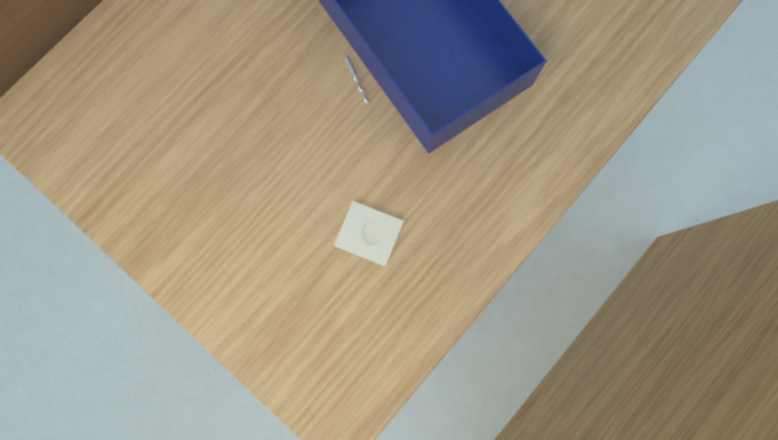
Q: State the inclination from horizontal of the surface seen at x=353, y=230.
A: approx. 0°
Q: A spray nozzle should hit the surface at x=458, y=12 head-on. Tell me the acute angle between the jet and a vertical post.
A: approx. 0°
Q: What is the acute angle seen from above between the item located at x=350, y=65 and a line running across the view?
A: approx. 65°
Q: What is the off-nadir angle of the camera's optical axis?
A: approx. 10°
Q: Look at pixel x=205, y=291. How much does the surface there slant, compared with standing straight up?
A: approx. 90°
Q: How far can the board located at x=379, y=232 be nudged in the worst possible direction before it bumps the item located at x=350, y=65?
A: approx. 13.2 centimetres
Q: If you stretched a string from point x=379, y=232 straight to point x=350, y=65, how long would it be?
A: approx. 22.8 centimetres
